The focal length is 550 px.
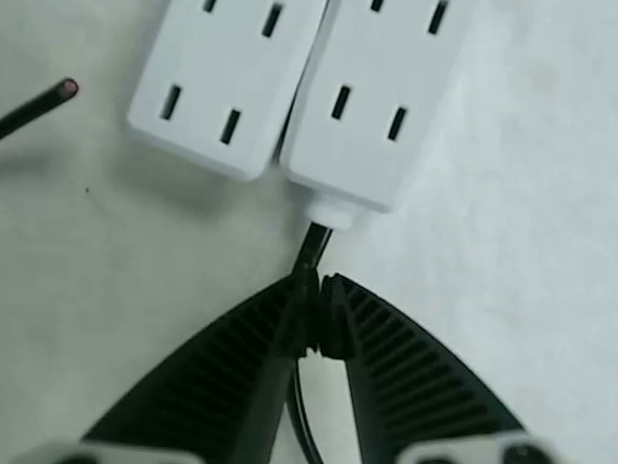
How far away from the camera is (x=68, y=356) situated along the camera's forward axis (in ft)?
0.457

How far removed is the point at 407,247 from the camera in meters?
0.135

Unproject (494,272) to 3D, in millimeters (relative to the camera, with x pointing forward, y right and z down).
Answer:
(136, 46, 10)

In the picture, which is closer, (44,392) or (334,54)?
(334,54)

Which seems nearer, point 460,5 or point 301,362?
point 460,5

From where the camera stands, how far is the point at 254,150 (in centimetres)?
11.0

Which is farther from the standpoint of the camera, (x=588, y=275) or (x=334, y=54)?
(x=588, y=275)

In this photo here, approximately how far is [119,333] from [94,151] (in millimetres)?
44

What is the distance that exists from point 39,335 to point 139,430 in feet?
0.222

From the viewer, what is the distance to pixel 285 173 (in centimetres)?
11.2

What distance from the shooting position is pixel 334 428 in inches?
5.66

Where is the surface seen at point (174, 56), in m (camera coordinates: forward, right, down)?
(0.107, -0.026, -0.034)

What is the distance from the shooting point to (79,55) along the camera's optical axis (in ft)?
0.413

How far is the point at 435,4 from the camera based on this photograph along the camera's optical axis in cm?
10.5

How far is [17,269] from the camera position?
0.444 feet

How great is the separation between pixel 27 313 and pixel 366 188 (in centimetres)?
8.8

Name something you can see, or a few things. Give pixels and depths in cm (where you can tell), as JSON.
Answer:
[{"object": "white outlet block", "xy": [234, 47], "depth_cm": 10.7}, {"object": "black cord", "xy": [311, 245]}]

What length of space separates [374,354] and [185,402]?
3.4cm
